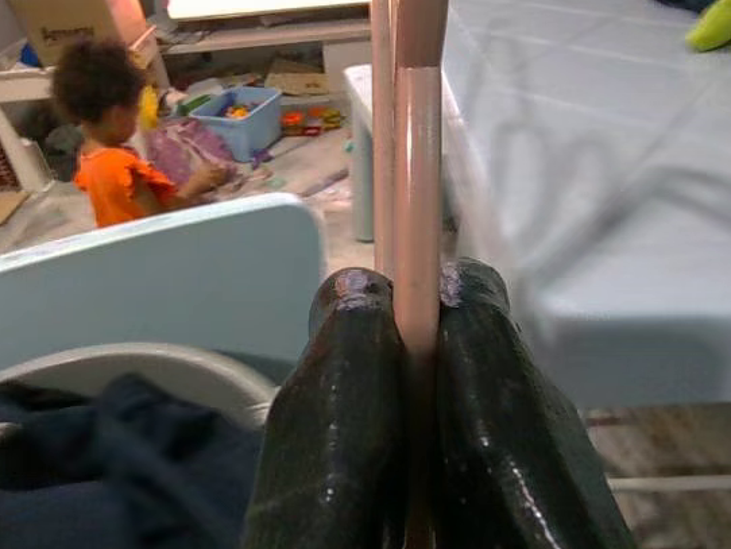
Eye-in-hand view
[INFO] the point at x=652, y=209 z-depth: 7.6in
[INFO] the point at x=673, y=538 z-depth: 33.3in
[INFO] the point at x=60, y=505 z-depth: 8.9in
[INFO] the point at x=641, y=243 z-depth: 7.0in
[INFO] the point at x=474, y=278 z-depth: 3.4in
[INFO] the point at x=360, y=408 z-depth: 2.5in
